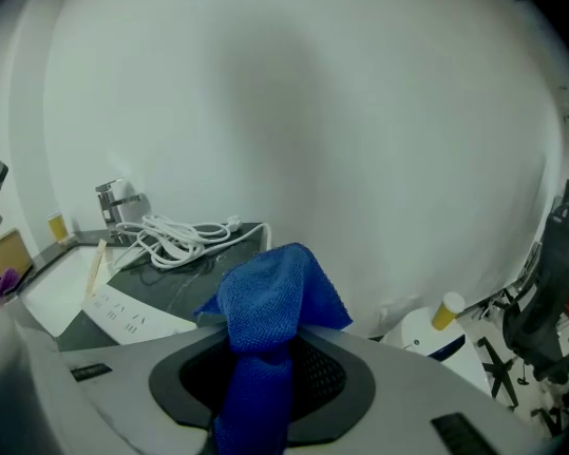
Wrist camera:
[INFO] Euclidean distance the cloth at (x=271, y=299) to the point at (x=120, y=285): 34.5 cm.
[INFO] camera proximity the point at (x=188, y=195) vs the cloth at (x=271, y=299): The cloth at (x=271, y=299).
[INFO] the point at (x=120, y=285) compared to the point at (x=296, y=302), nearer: The point at (x=296, y=302).
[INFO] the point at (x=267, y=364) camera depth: 6.8 cm.
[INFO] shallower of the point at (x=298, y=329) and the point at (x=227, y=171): The point at (x=298, y=329).
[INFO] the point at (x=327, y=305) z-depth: 10.1 cm.
